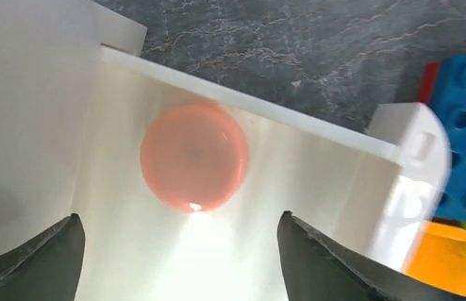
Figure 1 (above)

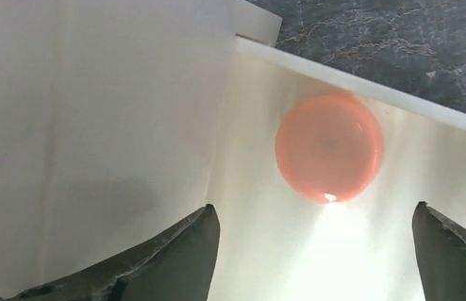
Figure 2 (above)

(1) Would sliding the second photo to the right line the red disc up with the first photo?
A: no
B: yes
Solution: A
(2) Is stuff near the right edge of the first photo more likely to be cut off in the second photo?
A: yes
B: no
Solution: A
